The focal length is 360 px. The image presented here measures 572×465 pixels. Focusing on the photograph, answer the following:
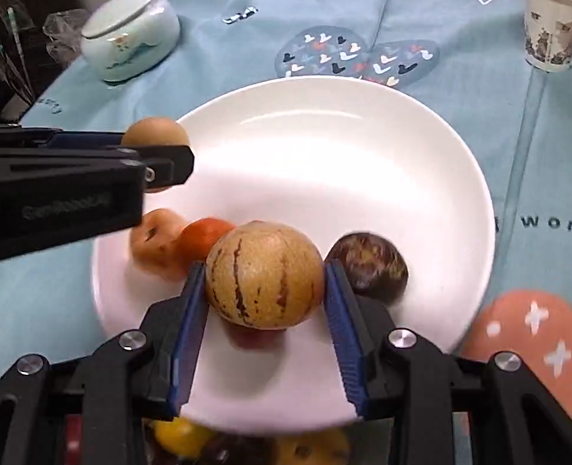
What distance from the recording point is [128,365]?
0.07 m

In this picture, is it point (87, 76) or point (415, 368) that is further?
point (87, 76)

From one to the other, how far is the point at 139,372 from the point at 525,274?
0.21 m

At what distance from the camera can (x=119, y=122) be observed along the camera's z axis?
34.6 centimetres

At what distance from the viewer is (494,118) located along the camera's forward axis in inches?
9.71

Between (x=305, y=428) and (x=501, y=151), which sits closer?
(x=305, y=428)

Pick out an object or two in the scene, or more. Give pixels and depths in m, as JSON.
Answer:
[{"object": "plate", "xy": [333, 149], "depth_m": 0.259}, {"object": "striped yellow melon-like fruit", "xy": [265, 275], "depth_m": 0.105}]

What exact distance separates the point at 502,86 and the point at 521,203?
122 millimetres

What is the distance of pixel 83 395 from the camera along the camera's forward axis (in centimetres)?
6.6

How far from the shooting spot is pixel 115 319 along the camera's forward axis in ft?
0.66

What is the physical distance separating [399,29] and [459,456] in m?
0.38

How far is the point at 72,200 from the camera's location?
72 millimetres

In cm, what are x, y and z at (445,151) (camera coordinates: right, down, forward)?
(10.3, -4.9, 21.2)

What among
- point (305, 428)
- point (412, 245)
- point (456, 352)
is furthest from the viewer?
point (412, 245)

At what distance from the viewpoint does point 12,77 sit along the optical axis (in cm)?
135.2

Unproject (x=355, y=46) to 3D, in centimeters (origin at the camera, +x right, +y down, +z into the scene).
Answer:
(7.3, -18.6, 32.8)

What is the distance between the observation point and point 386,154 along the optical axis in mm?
242

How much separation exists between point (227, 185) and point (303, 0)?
0.975ft
